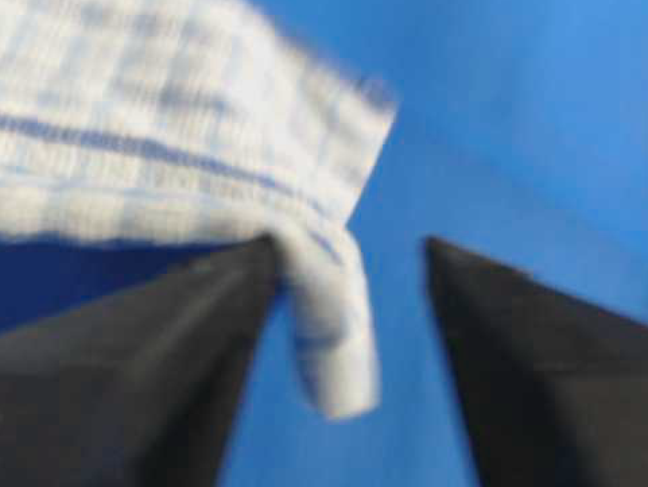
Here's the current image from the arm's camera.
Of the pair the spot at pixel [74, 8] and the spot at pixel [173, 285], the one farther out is the spot at pixel [74, 8].
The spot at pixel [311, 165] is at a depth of 24.4 cm.
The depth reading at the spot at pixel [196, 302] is 11.4 cm.
